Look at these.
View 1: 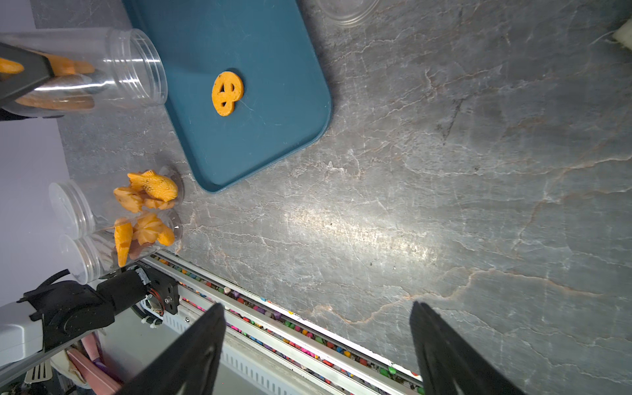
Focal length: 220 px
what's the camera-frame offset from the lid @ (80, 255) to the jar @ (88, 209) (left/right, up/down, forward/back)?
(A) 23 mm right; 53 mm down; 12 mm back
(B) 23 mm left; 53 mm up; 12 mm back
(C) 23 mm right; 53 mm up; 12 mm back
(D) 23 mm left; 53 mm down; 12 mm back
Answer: C
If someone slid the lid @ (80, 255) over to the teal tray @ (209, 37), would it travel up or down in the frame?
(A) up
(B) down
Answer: A
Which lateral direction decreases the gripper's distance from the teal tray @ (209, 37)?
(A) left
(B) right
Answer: A
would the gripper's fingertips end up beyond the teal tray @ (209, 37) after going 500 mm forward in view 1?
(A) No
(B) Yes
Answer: B
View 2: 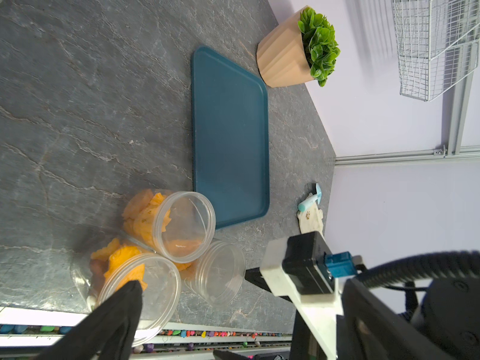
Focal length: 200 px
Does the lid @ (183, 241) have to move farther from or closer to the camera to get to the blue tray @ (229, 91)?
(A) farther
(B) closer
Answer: A
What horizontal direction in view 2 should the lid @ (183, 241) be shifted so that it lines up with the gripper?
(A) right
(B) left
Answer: A
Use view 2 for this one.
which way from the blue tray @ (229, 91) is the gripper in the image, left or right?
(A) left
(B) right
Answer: B
